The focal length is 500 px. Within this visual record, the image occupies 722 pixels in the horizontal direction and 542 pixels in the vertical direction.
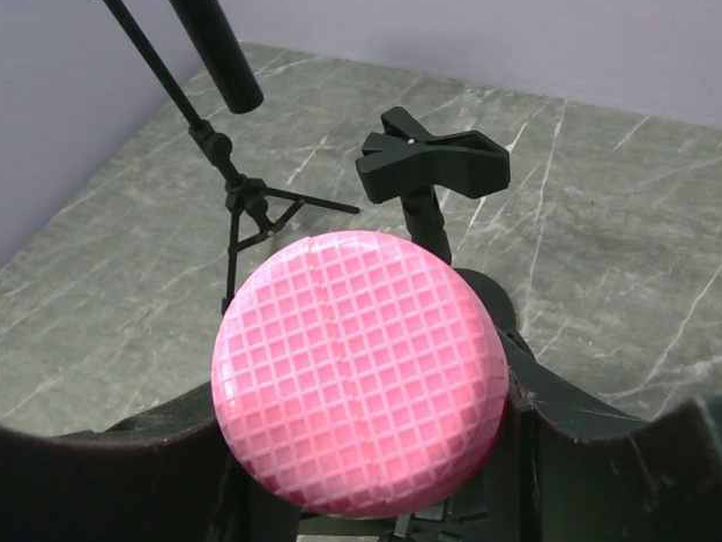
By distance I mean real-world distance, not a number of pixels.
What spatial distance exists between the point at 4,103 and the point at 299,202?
0.375m

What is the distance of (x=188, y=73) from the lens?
80.4 cm

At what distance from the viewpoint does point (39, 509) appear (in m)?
0.033

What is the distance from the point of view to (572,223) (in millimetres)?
469

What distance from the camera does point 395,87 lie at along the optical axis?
64.6 cm

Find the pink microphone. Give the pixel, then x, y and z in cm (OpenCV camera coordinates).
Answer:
[359, 370], at (0.0, 1.5, 7.5)

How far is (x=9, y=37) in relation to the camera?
1.982 feet

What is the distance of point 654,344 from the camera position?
1.271ft

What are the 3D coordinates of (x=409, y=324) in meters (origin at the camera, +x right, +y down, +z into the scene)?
(0.008, 0.008, 0.077)

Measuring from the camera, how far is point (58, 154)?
68.5cm

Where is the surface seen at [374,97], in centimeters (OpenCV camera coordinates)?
(1.9, -22.3, 64.5)

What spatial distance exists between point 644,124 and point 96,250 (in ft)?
2.099

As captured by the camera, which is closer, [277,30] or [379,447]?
[379,447]

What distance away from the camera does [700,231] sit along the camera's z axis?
0.427m

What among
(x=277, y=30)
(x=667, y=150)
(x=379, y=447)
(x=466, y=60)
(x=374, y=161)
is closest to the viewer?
(x=379, y=447)

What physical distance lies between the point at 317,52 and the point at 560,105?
0.361 m

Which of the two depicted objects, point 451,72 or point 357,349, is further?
point 451,72

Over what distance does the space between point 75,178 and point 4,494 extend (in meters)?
0.771
